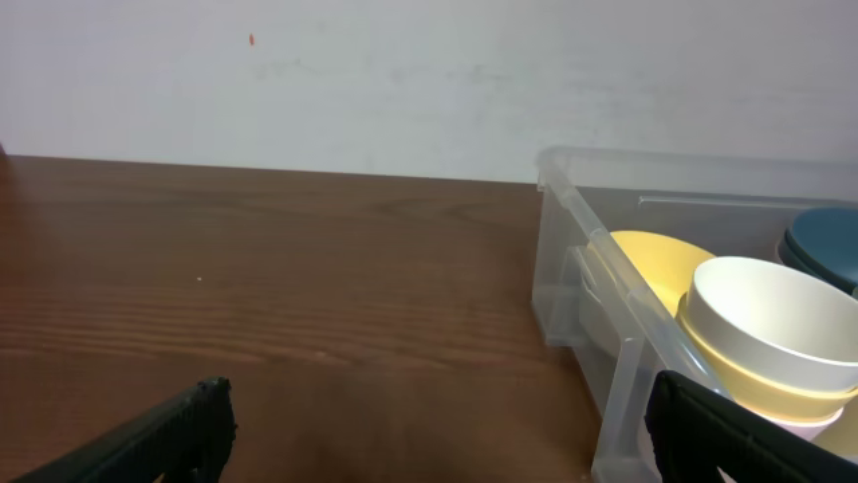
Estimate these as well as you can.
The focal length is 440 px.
[request] Would the hand remain short of the yellow bowl near column 775, row 400 following a 90 millimeters forward move along its axis? True or false?
[reply] false
[request] The container near column 721, row 203 within 300 millimeters of the fingers' ends? True or false?
[reply] false
[request] Before grasping the yellow bowl near column 775, row 400, what lateral and vertical alignment move is needed?
[reply] 145 millimeters right, then 67 millimeters down
